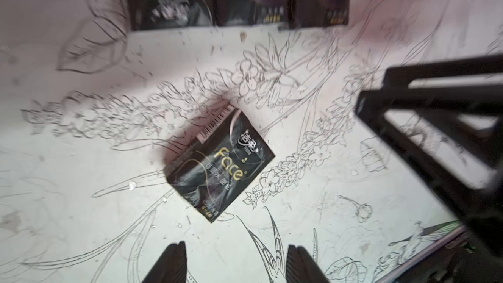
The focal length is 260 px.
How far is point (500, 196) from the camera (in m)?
0.092
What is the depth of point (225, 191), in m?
0.170
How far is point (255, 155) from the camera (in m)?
0.172
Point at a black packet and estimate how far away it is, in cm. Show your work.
Location: (228, 155)
Opposite edges: (185, 198), (254, 128)
Apparent size = sqrt((254 - 185)^2 + (198 - 128)^2) = 98 px
Actual size: about 6.1 cm
Depth = focal length * actual size / apparent size = 260 * 6.1 / 98 = 16.2 cm
